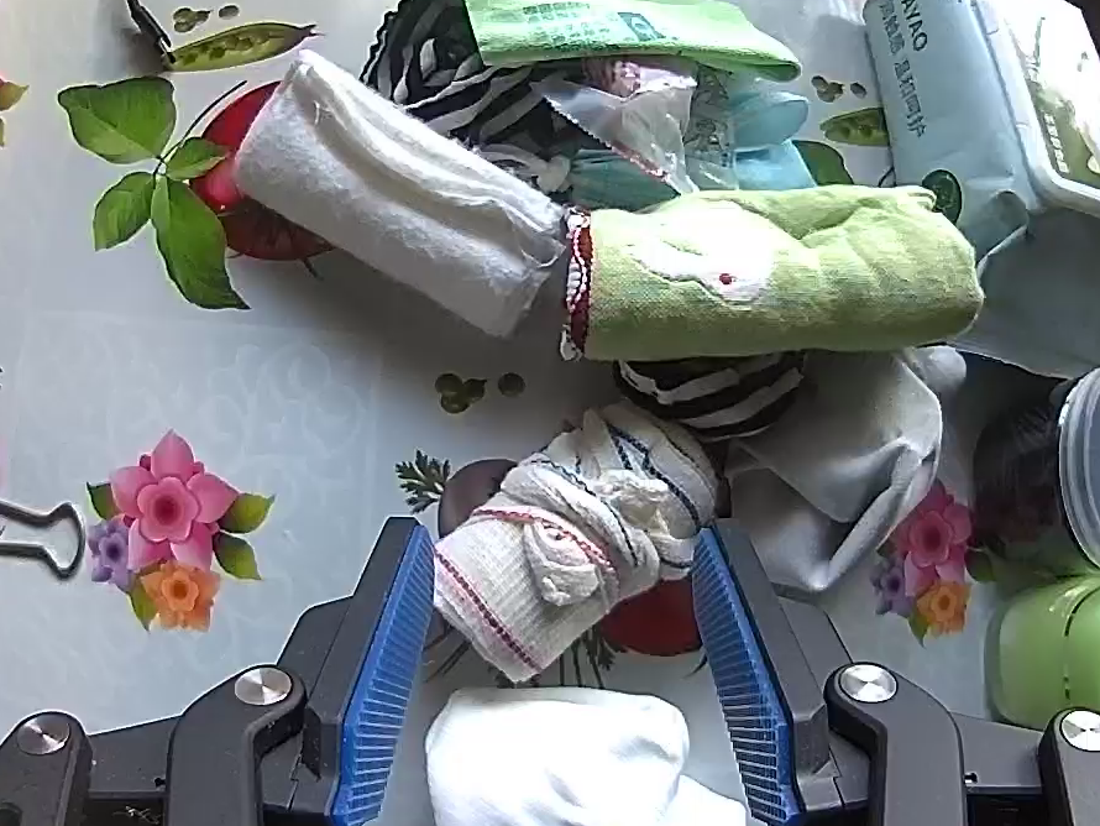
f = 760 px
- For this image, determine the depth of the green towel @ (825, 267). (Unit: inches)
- 7.2 inches
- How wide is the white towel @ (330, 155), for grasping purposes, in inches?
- 1.6 inches
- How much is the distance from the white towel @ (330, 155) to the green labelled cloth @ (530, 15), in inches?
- 2.8 inches
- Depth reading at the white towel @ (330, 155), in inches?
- 8.2 inches
